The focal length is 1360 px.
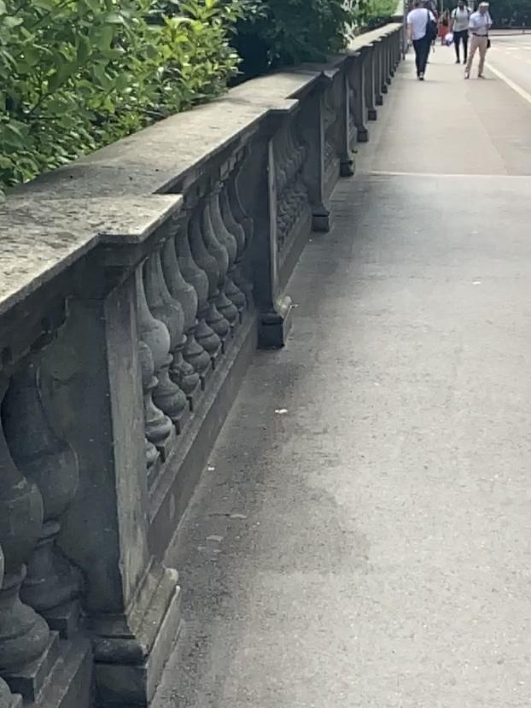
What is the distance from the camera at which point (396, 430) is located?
15.5 feet

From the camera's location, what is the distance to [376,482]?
14.0 feet

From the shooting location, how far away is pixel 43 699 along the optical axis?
2485mm

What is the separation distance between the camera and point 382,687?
3.03 metres

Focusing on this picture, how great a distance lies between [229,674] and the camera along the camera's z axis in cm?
310

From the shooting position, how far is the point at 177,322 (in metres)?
4.11

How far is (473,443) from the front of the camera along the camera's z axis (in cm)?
458

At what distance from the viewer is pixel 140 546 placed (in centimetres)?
316

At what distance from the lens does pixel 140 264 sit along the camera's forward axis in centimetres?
316
